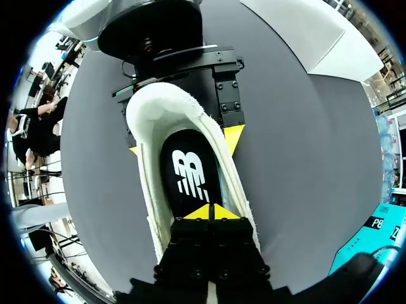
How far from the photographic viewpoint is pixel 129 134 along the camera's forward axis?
118mm

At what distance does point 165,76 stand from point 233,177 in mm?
109

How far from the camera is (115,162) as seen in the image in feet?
0.605

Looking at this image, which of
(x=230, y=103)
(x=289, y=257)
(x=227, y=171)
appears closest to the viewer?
(x=227, y=171)

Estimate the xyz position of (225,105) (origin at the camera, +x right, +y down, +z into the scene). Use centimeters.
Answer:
(1.2, -4.6, 11.5)

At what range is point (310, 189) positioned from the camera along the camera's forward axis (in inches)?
6.36

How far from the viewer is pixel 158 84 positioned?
2.40 inches

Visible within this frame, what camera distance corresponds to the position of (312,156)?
16.4 centimetres

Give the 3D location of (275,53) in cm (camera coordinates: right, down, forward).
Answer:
(12.1, -19.7, 17.8)

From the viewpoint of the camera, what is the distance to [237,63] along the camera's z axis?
9.8 centimetres

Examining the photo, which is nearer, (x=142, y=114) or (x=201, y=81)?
(x=142, y=114)

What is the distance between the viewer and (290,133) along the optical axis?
169 mm

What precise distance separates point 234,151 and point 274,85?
128mm

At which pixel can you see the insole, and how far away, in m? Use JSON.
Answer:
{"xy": [190, 174], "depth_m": 0.132}

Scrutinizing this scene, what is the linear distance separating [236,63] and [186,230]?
13.4 cm

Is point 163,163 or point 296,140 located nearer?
point 163,163

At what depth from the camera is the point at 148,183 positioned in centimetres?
9.5

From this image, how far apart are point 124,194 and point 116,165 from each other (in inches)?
2.00
